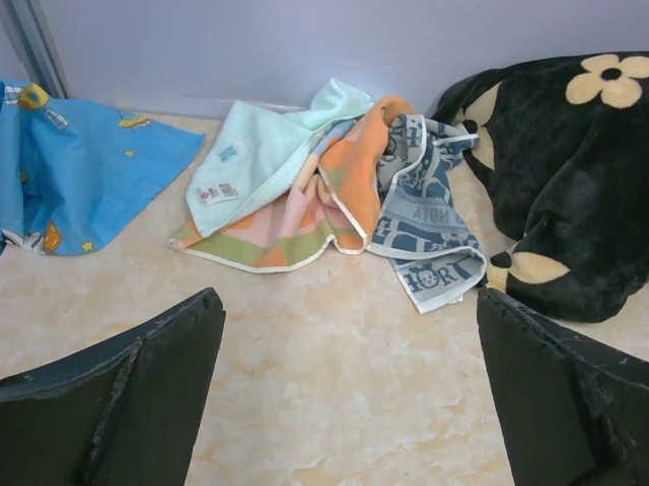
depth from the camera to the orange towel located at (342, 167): 52.0 centimetres
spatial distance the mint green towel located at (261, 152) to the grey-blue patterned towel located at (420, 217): 21.4 centimetres
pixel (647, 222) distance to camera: 43.6 centimetres
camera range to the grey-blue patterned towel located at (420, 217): 54.1 centimetres
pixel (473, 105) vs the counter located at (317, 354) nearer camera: the counter located at (317, 354)
